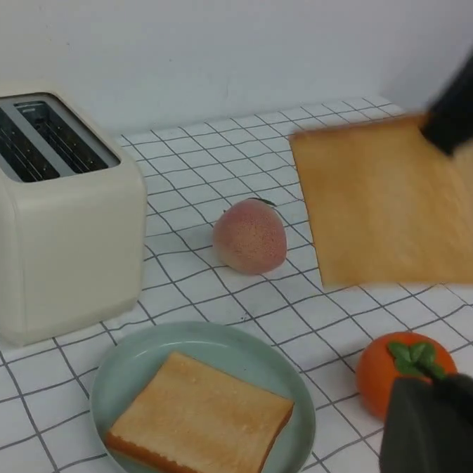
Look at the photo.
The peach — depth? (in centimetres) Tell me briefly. Along the camera's viewing axis, the peach is 64.0 cm out.
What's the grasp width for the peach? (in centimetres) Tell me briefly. Width-wise, the peach comes in at 7.5 cm.
